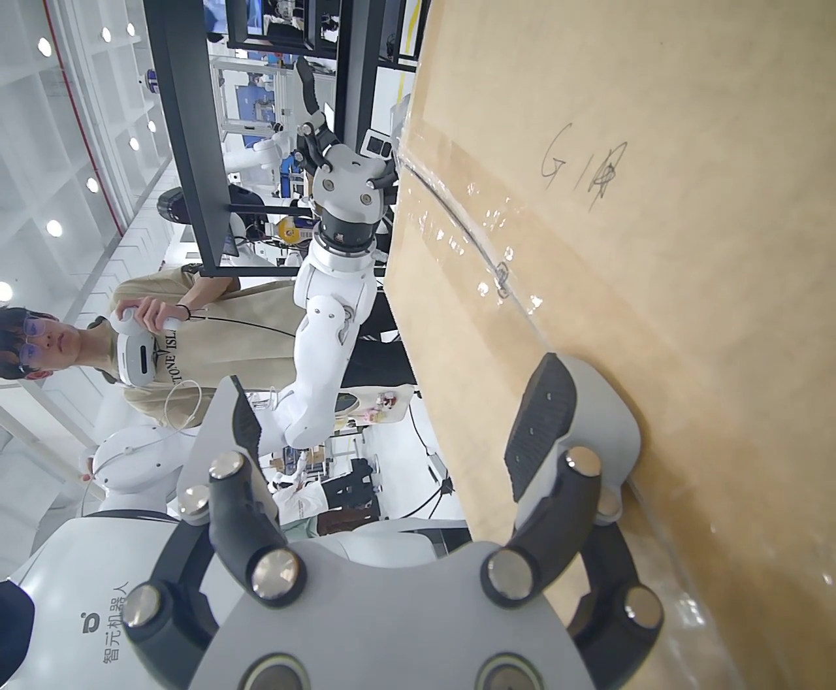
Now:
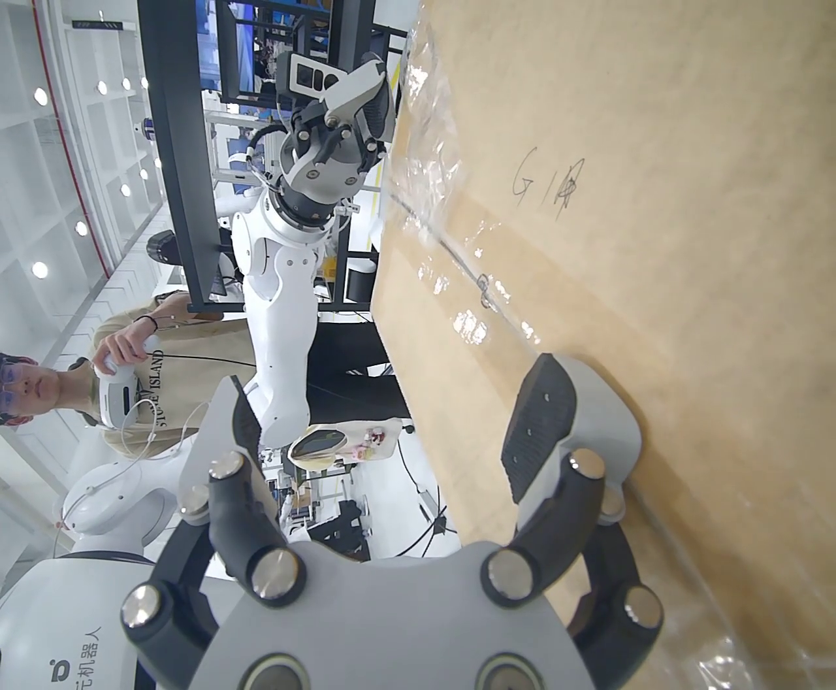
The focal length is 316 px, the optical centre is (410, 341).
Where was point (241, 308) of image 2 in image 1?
[256, 273]
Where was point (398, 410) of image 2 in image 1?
[410, 376]
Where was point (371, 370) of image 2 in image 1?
[384, 335]
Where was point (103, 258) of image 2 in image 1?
[116, 215]
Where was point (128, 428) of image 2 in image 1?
[147, 387]
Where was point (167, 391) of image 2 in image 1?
[183, 351]
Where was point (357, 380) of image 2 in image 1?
[371, 346]
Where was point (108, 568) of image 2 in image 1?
[134, 526]
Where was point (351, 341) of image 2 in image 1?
hidden
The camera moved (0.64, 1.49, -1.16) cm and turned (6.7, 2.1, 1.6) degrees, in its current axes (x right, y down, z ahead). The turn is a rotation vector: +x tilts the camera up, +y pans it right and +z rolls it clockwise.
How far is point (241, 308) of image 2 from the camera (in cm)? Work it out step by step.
In image 1: (256, 273)
Lens distortion: small
With the camera's turn undone = (256, 273) rotated by (-6.7, -2.1, -1.6) degrees = (243, 314)
Shift in y = 314 − 308 = 6 px, too small to triangulate
Depth by eye ≈ 75.3 cm
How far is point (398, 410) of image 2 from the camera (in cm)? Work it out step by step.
In image 1: (410, 376)
Lens distortion: small
With the camera's turn undone = (410, 376) rotated by (-6.7, -2.1, -1.6) degrees = (400, 414)
Shift in y = 414 − 410 = 4 px, too small to triangulate
Depth by eye ≈ 114.4 cm
